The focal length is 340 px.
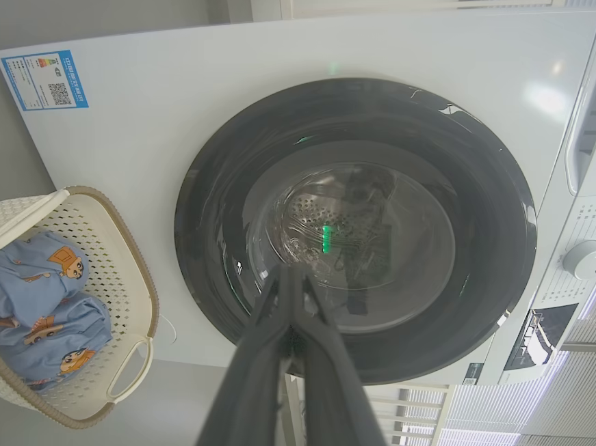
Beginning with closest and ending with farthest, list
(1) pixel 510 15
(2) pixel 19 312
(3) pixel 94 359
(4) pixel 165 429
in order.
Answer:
(1) pixel 510 15 → (2) pixel 19 312 → (3) pixel 94 359 → (4) pixel 165 429

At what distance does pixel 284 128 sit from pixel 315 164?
69mm

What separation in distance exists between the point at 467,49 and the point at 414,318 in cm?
37.5

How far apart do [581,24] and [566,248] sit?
27.1cm

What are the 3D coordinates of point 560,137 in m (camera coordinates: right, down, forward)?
(0.288, -0.094, 0.362)

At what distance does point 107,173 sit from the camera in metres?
0.47

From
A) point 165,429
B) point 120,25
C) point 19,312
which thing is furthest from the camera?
point 165,429

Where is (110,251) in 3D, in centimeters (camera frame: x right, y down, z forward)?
(-28.0, 4.2, 51.0)

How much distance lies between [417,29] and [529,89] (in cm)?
13.3

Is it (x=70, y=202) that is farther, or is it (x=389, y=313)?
(x=389, y=313)

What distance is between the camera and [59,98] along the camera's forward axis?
0.41 m

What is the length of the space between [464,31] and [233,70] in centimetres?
23.8

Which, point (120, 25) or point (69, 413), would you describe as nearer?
point (69, 413)

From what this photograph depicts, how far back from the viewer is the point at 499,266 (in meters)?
0.42

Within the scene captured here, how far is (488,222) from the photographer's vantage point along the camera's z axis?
396mm

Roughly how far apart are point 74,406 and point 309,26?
21.59 inches

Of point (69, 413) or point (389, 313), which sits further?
point (389, 313)

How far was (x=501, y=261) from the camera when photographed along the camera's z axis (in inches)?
16.31

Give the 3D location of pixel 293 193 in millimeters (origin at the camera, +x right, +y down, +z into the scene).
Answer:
(-6, -41, 480)

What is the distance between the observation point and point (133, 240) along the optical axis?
1.672 feet

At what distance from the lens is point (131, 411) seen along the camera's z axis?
0.72m

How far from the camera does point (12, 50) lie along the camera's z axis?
395 millimetres

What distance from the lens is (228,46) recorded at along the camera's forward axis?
1.169 feet
